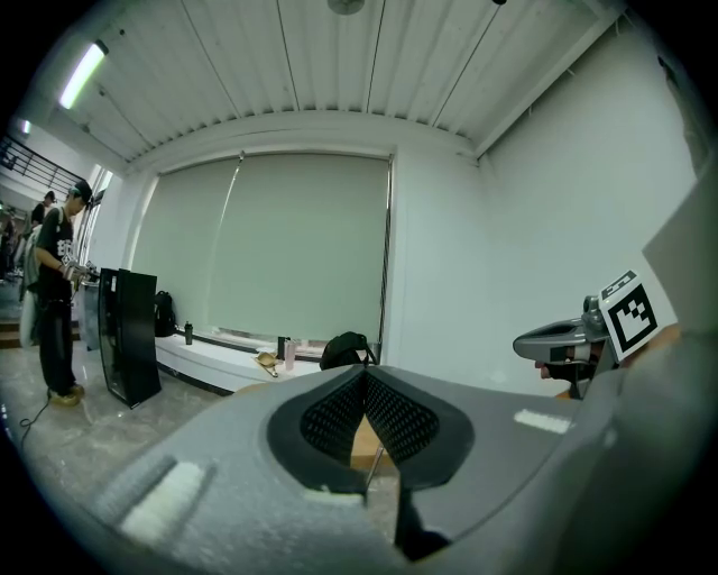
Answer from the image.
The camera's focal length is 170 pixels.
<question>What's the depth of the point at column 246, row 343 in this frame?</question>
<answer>1501 mm, roughly.</answer>
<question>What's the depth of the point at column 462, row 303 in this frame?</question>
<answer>1340 mm, roughly.</answer>
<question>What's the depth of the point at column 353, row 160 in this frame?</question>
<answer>1569 mm, roughly.</answer>
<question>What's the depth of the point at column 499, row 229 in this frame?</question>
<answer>1328 mm, roughly.</answer>
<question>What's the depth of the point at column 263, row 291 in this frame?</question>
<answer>1411 mm, roughly.</answer>
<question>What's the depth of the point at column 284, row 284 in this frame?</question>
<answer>1434 mm, roughly.</answer>
